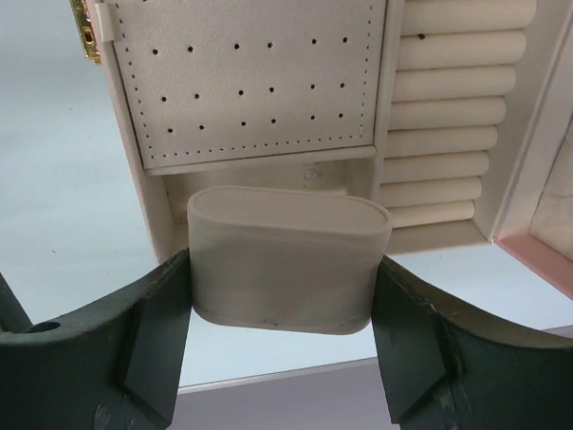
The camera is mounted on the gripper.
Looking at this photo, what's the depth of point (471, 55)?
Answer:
0.153 metres
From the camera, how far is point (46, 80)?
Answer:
0.196 metres
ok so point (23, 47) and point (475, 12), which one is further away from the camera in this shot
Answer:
point (23, 47)
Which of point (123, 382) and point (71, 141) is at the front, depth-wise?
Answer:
point (123, 382)
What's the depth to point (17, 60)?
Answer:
0.190 metres
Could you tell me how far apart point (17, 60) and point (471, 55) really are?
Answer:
0.220 metres
